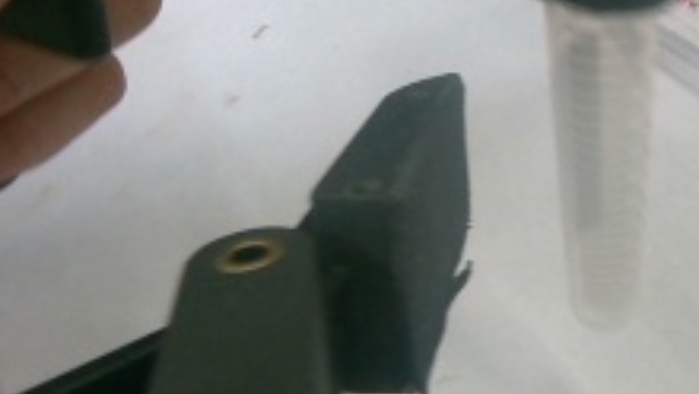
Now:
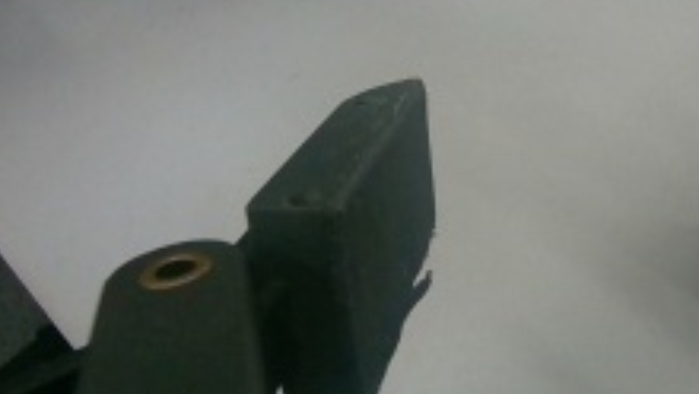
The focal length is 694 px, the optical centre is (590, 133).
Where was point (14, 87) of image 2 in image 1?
[88, 298]
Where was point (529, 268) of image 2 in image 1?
out of view
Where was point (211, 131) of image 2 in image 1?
out of view
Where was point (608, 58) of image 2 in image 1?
out of view
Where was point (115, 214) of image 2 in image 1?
out of view
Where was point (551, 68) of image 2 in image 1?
out of view
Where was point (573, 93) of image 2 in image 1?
out of view
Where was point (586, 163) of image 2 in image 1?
out of view
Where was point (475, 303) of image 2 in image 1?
out of view
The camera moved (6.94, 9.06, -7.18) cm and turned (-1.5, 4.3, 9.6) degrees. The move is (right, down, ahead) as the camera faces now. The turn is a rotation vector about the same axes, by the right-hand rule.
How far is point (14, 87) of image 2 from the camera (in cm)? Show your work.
Same point in image 1: (88, 298)
Lens distortion: small
Without the rotation = (88, 298) rotated by (1.5, -4.3, -9.6) degrees = (44, 378)
Disparity in y = 378 - 87 = 291 px
Pixels from centre = 378 - 133 = 245 px
Depth = (focal length × move down - pixels from centre × move ahead) / disparity = (694 × 9.06 - 245 × (-7.18)) / 291 = (6287.64 - (-1759.1)) / 291 = 8046.74 / 291 = 27.7 cm
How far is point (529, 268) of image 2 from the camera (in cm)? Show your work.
Same point in image 1: out of view, so can't triangulate
Depth by eye ≈ 20.2 cm
